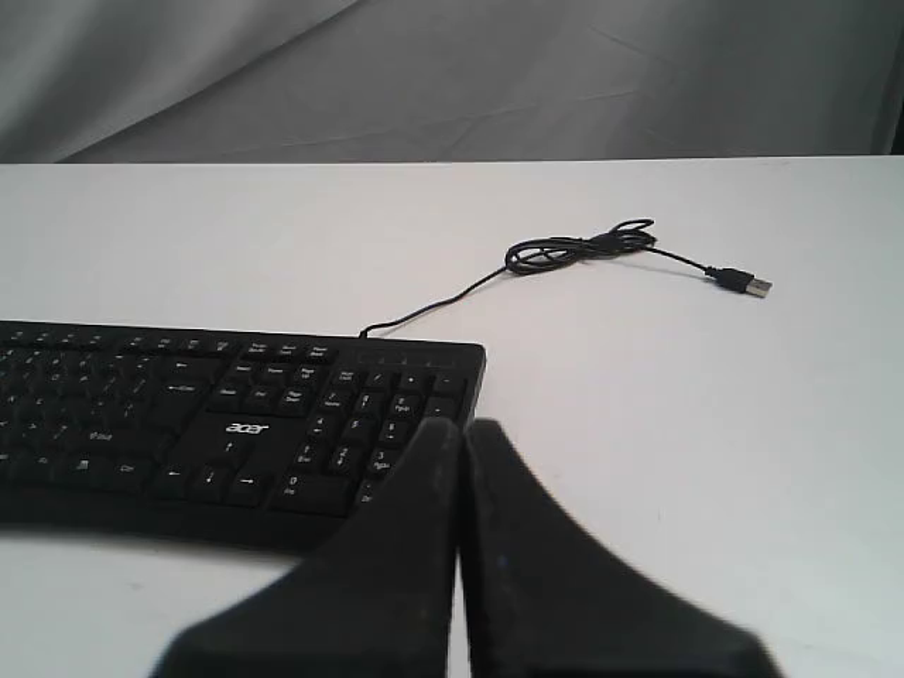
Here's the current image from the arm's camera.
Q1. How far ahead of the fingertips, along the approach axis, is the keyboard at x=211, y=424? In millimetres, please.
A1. roughly 228mm

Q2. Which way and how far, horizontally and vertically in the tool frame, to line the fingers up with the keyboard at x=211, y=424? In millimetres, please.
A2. 126mm to the left, 113mm down

